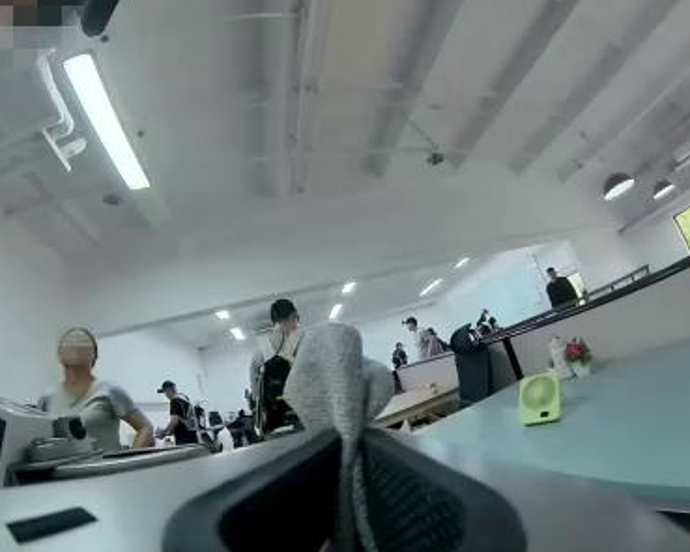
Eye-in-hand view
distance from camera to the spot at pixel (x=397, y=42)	217.2 cm
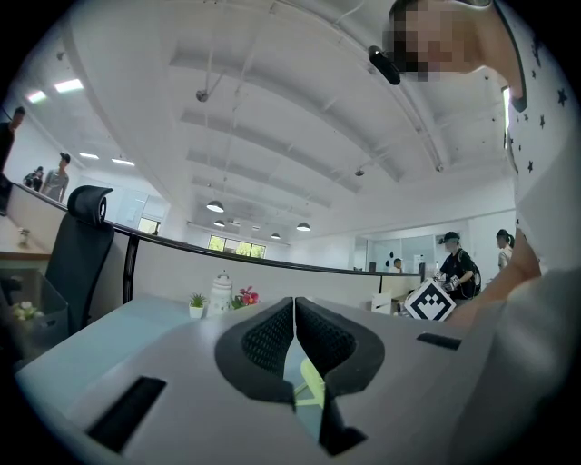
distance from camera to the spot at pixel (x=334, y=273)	87.0 cm
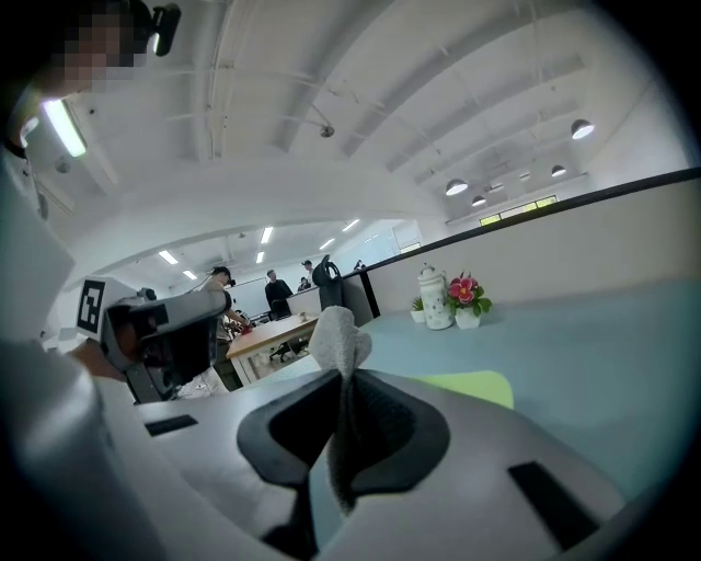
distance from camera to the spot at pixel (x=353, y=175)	324.4 cm
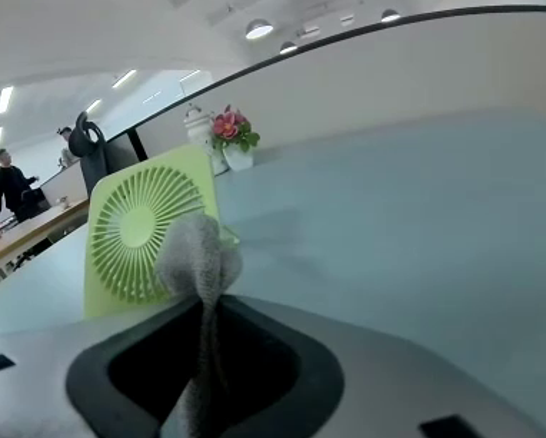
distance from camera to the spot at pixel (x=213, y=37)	398.9 cm
